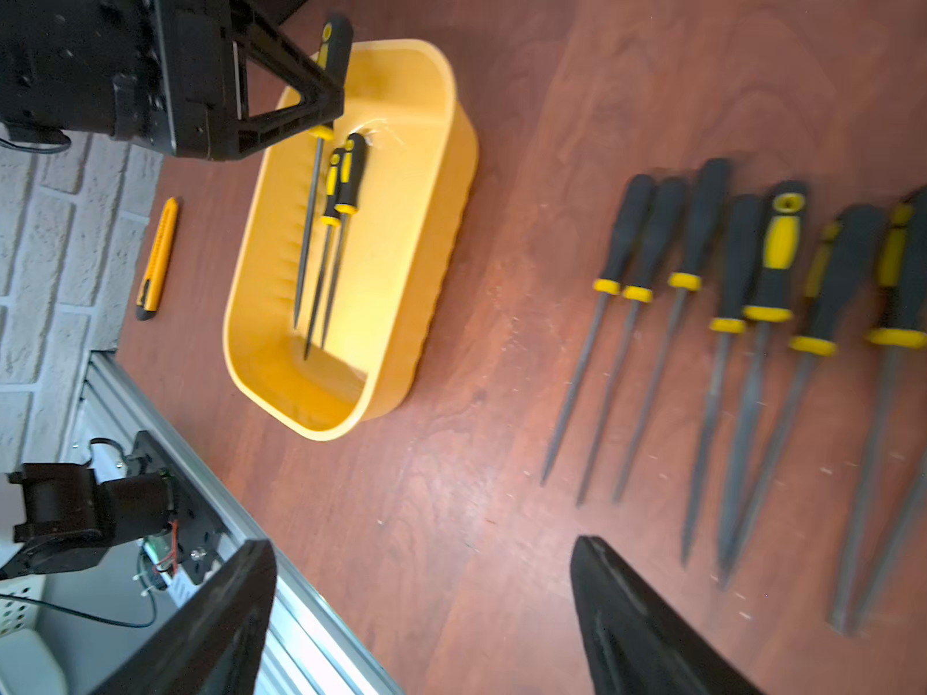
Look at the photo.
The shallow yellow plastic storage box near (334, 389) lies ahead of the gripper tips, along the gripper axis, by 211 mm.
In the photo, the shallow yellow plastic storage box near (334, 389) is found to the left of the gripper.
